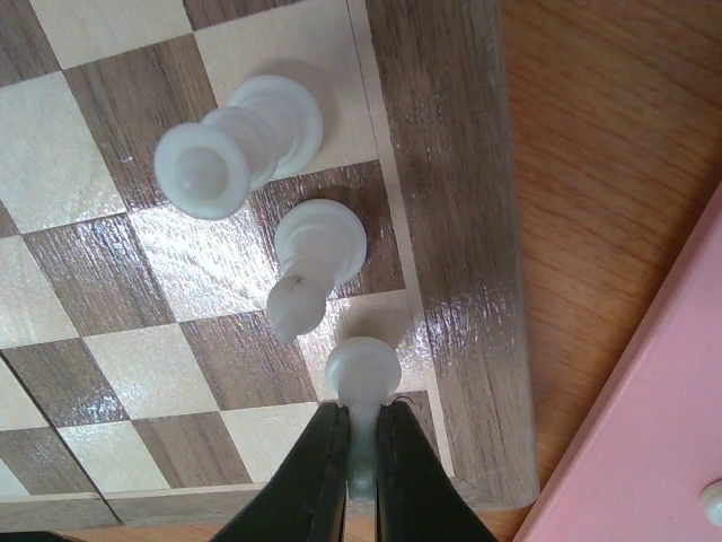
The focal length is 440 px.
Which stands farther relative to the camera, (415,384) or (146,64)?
(415,384)

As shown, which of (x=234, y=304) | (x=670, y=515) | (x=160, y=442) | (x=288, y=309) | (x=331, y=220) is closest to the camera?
(x=288, y=309)

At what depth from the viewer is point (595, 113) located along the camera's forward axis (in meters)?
0.104

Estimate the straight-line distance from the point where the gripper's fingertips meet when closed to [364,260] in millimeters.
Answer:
36

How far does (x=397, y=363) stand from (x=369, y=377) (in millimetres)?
11

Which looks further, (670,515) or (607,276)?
(670,515)

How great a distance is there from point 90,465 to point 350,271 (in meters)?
0.120

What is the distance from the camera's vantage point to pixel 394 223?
0.314ft

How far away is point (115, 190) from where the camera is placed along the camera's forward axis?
99 millimetres

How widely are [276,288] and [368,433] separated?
34mm

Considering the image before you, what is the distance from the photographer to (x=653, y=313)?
0.372 feet

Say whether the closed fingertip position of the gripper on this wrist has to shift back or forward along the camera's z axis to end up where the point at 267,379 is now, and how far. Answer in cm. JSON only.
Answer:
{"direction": "forward", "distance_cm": 2.5}

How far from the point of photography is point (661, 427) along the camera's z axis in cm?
14.0

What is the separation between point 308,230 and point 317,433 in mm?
38

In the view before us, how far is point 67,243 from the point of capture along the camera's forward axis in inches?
4.20

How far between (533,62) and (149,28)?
0.267 feet

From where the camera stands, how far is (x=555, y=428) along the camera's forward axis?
14.8 centimetres

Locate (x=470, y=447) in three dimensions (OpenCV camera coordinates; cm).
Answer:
(3.1, 5.0, 12.3)

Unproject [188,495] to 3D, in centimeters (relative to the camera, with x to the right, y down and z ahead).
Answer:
(-5.8, 7.5, 14.6)

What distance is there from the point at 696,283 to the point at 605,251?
0.025 meters

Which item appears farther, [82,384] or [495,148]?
[82,384]

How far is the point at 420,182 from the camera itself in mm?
91

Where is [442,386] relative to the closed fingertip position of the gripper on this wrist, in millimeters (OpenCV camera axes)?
(20, -4, 19)

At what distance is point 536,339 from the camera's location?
5.26 inches

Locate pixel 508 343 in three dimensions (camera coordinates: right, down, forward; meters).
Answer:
(0.035, 0.018, 0.107)

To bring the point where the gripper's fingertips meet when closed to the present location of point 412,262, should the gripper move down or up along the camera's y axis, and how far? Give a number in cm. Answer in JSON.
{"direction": "up", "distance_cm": 3.6}

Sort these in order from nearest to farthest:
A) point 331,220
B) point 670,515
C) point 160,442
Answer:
1. point 331,220
2. point 160,442
3. point 670,515
